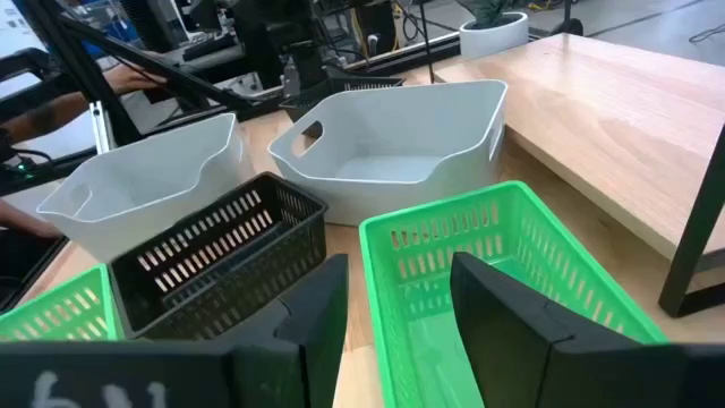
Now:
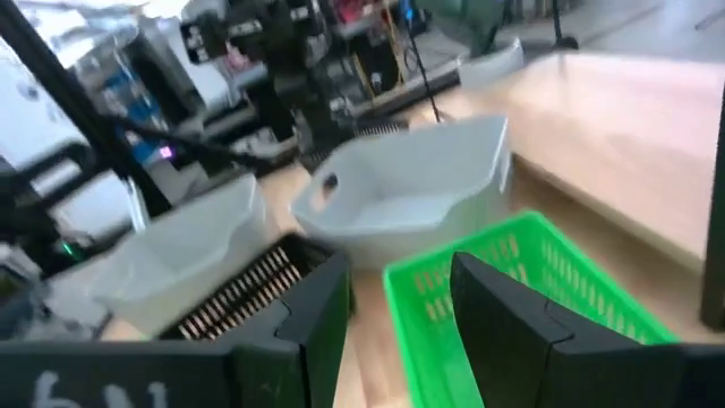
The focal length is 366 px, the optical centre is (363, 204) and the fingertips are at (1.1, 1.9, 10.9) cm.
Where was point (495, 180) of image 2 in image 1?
[486, 148]
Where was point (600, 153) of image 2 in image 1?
[593, 137]
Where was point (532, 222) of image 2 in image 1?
[517, 193]
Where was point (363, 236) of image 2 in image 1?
[343, 186]
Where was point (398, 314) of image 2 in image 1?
[371, 271]
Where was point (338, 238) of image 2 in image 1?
[316, 186]
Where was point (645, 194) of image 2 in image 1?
[633, 181]
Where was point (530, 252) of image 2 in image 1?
[510, 220]
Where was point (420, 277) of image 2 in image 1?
[397, 235]
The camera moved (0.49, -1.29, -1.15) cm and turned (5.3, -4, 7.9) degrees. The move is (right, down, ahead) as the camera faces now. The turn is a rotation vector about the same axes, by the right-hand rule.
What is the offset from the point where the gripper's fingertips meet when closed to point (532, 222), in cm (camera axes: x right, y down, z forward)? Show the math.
Same point in image 1: (517, 193)
Lens distortion: small
Corrected for the turn = (517, 193) rotated by (-5.3, 4, -7.9) degrees = (547, 203)
Shift in y = 203 - 222 = -19 px
Pixels from centre = 203 - 204 = -1 px
Depth = (focal length * move down - pixels from centre * move ahead) / shift = (366 * (-1.29) - (-1) * (-1.15)) / (-19) = (-472.14 - 1.15) / (-19) = -473.29 / (-19) = 24.9 cm
Right of the camera = (x - centre x) * depth / focal length = (532 - 363) * 24.9 / 366 = 11.5 cm
Down from the camera = (y - centre y) * depth / focal length = (222 - 204) * 24.9 / 366 = 1.2 cm
Offset = (right, down, depth) - fingertips = (11.5, 1.2, 24.9) - (1.1, 1.9, 10.9) = (10.4, -0.7, 14.0) cm
Between the fingers? no
